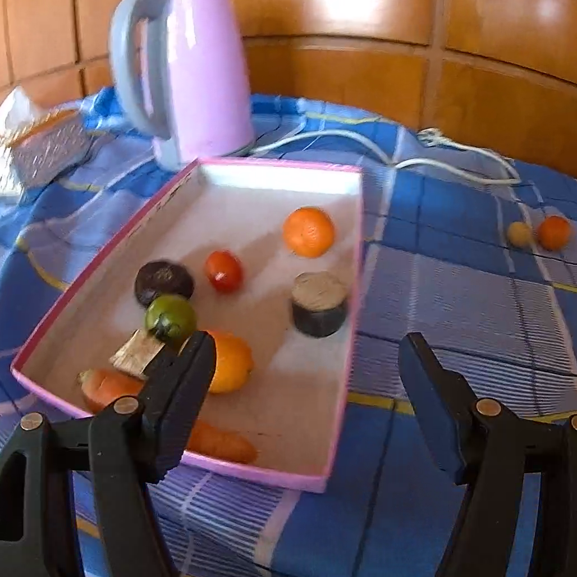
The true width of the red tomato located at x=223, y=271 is 1.0 inches.
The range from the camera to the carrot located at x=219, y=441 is 5.2 inches.
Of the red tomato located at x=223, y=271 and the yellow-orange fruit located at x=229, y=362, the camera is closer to the yellow-orange fruit.
